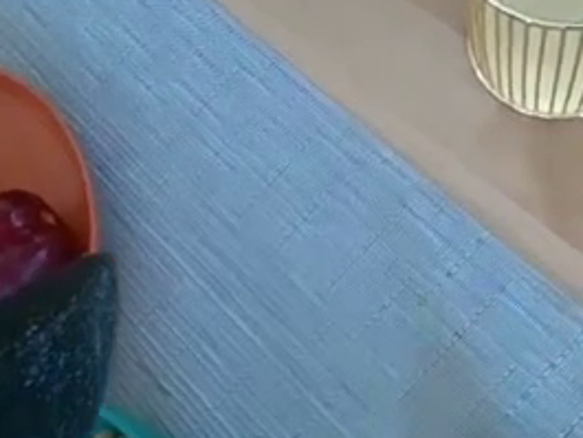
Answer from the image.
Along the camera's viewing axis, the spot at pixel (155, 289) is 34.7 cm out.
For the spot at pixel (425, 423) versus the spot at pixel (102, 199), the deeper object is the spot at pixel (102, 199).
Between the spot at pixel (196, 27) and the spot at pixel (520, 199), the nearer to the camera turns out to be the spot at pixel (520, 199).
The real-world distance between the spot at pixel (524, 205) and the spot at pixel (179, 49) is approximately 19.0 cm.
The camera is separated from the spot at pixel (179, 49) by 36.8 cm.
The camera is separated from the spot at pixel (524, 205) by 30.8 cm.
